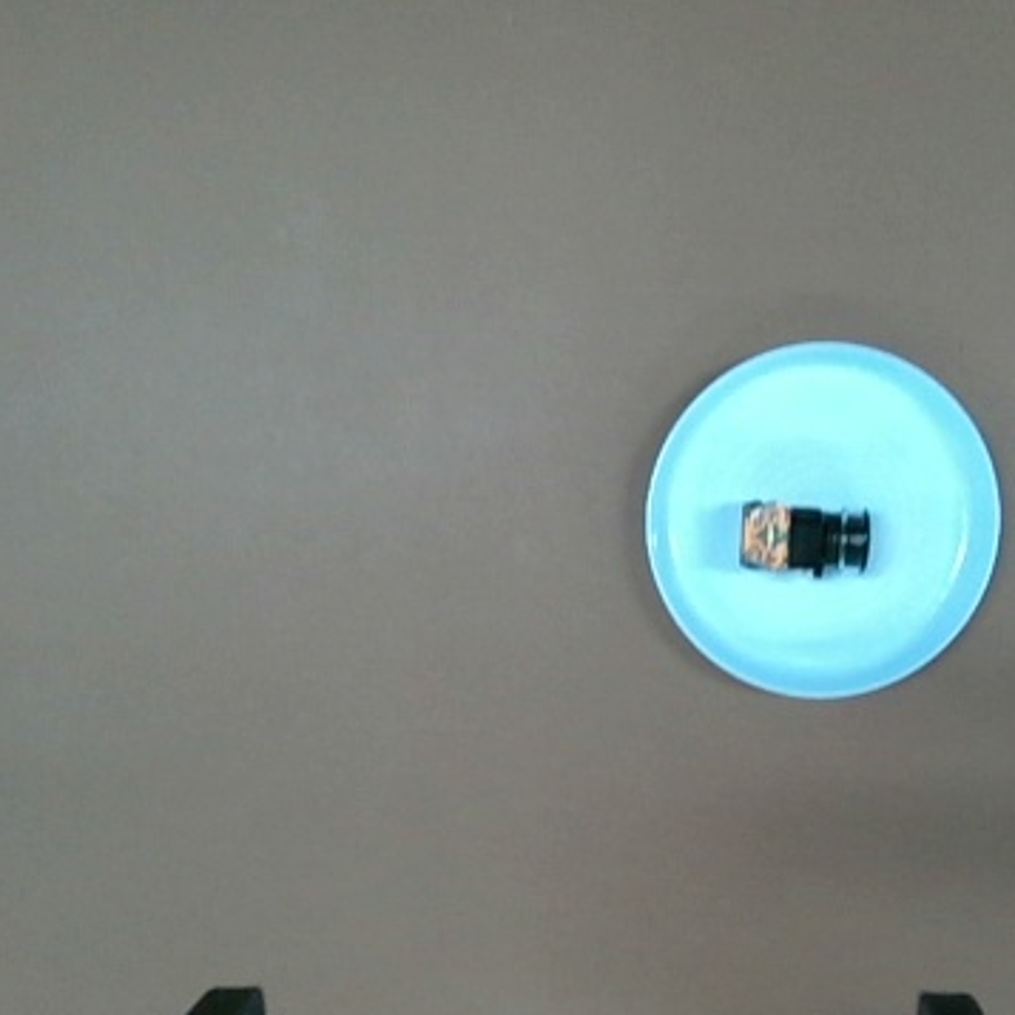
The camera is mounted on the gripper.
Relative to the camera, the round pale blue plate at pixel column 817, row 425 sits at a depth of 59.1 cm.
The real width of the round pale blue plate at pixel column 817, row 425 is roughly 18.8 cm.
